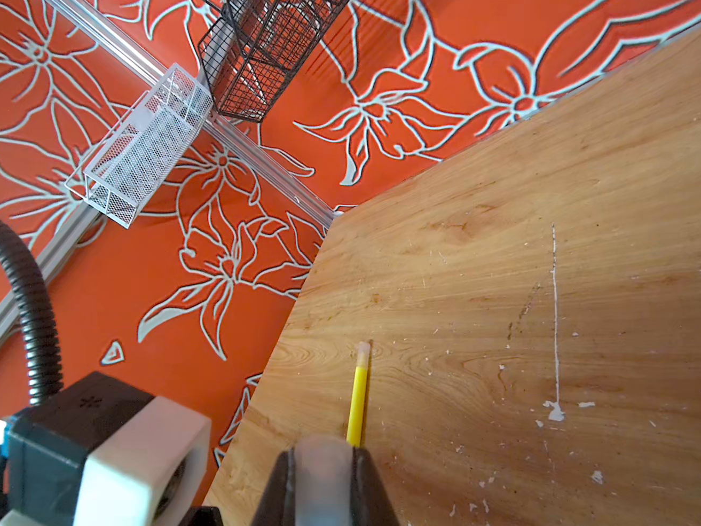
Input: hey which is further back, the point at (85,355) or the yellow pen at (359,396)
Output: the point at (85,355)
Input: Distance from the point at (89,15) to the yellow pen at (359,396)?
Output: 0.825 m
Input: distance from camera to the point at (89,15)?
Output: 0.660 m
